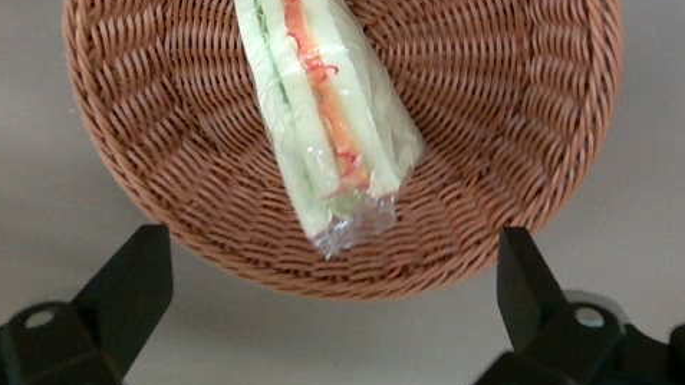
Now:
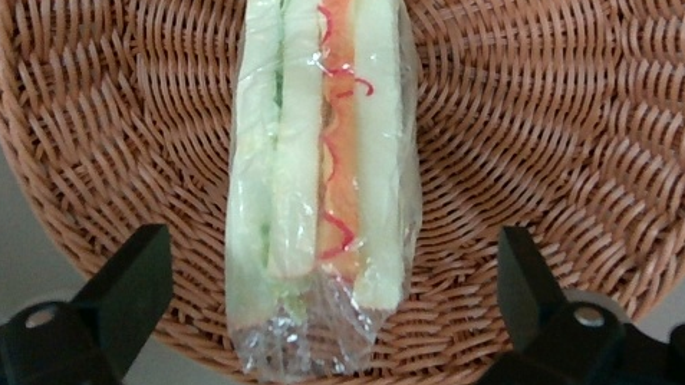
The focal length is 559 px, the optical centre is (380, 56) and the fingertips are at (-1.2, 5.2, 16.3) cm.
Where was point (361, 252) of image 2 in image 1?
[363, 164]
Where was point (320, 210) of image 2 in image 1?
[334, 153]
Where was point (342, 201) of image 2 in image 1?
[342, 141]
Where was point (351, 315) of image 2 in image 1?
[372, 202]
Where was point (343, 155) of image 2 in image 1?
[333, 114]
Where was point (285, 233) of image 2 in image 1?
[315, 172]
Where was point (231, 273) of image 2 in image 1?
[298, 207]
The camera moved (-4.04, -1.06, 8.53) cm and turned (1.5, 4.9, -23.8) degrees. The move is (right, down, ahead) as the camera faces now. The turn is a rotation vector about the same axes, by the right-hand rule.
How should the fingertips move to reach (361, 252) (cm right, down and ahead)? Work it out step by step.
Match in image 1: (363, 164)
Lens distortion: small
With the camera's turn undone = (363, 164) rotated by (-1.5, -4.9, 23.8) degrees = (270, 154)
Shift in y = 154 − 252 = -98 px
Pixels from centre = 154 − 56 = 98 px
Depth = (focal length × move down − pixels from centre × move ahead) ÷ shift = (559 × (-1.06) − 98 × 8.53) ÷ (-98) = (-592.54 − 835.94) ÷ (-98) = -1428.48 ÷ (-98) = 14.6 cm
Right of the camera = (x − centre x) × depth ÷ focal length = (361 − 380) × 14.6 ÷ 559 = -0.5 cm
Down from the camera = (y − centre y) × depth ÷ focal length = (252 − 56) × 14.6 ÷ 559 = 5.1 cm
Offset = (right, down, depth) − fingertips = (-0.5, 5.1, 14.6) − (-1.2, 5.2, 16.3) = (0.7, -0.1, -1.7) cm
Would the fingertips close on that exact spot? yes
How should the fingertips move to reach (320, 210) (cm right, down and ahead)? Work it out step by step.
Match in image 1: (334, 153)
Lens distortion: small
With the camera's turn undone = (334, 153) rotated by (-1.5, -4.9, 23.8) degrees = (247, 132)
Shift in y = 132 − 210 = -78 px
Pixels from centre = 132 − 56 = 76 px
Depth = (focal length × move down − pixels from centre × move ahead) ÷ shift = (559 × (-1.06) − 76 × 8.53) ÷ (-78) = (-592.54 − 648.28) ÷ (-78) = -1240.82 ÷ (-78) = 15.9 cm
Right of the camera = (x − centre x) × depth ÷ focal length = (320 − 380) × 15.9 ÷ 559 = -1.7 cm
Down from the camera = (y − centre y) × depth ÷ focal length = (210 − 56) × 15.9 ÷ 559 = 4.4 cm
Offset = (right, down, depth) − fingertips = (-1.7, 4.4, 15.9) − (-1.2, 5.2, 16.3) = (-0.5, -0.8, -0.4) cm
Would the fingertips close on that exact spot? yes
